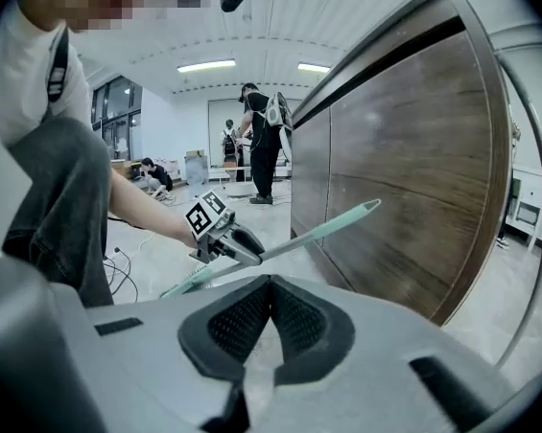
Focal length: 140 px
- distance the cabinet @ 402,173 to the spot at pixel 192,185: 4.45 meters
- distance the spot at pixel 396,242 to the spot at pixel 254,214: 1.34 meters
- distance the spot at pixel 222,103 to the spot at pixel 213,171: 2.26 meters
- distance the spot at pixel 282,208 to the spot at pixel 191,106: 4.72 meters
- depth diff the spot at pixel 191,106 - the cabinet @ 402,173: 3.35 meters
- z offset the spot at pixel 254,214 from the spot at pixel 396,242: 1.28 meters
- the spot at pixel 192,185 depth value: 3.78 meters
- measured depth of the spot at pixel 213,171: 4.36 meters
